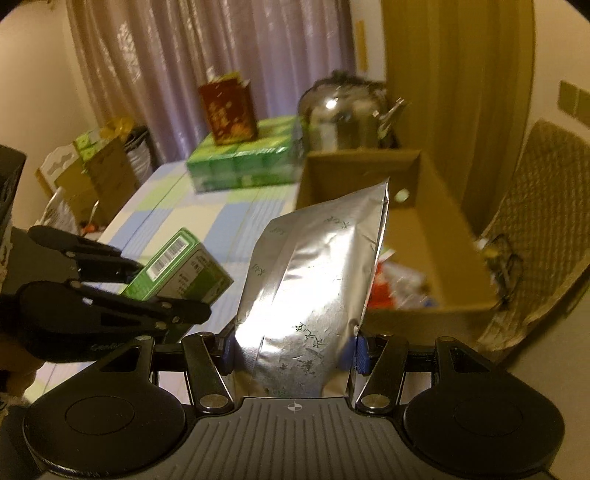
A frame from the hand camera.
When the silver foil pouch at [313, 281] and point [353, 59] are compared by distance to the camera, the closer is the silver foil pouch at [313, 281].
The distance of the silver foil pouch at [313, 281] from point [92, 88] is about 217.7cm.
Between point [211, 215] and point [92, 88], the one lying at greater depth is point [92, 88].
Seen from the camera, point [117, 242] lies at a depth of 56.7cm.
